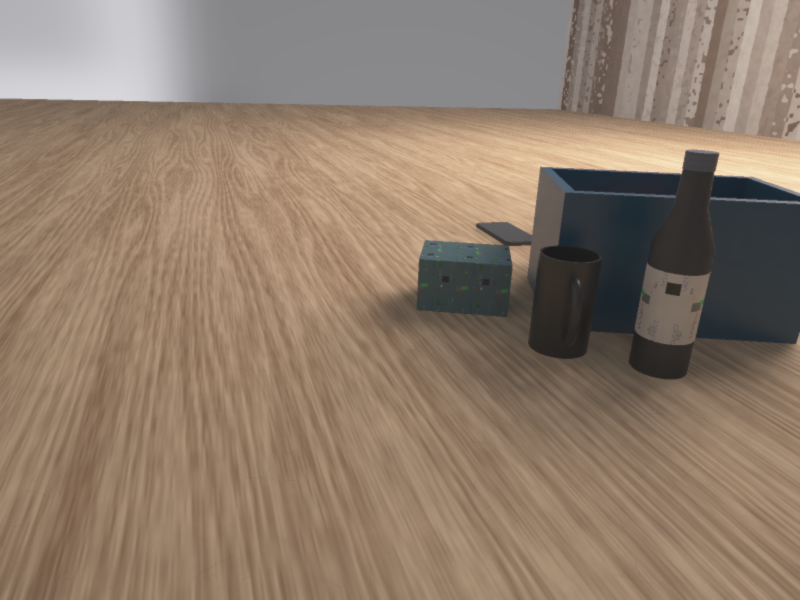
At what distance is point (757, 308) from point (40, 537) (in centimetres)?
75.3

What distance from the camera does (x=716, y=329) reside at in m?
0.73

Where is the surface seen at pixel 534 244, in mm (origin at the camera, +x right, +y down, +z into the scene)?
(197, -81, 885)

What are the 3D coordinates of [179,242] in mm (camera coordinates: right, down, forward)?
(-383, -100, 1048)

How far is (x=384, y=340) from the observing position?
70.0cm

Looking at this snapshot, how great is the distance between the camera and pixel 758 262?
701 millimetres

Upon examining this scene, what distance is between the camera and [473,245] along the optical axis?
0.84 meters

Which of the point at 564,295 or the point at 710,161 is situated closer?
the point at 710,161

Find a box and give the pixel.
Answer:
[464,278]

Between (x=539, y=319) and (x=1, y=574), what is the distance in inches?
20.58

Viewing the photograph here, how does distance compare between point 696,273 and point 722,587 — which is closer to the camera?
point 722,587

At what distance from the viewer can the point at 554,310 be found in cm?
65.6

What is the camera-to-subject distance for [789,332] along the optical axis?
728 millimetres

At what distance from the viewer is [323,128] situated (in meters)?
3.09

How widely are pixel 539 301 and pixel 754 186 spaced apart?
40.0 cm

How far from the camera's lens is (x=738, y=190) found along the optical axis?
0.85 metres

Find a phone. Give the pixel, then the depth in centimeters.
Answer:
[506,233], 115.7 centimeters

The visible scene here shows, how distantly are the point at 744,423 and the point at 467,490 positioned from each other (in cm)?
28.9
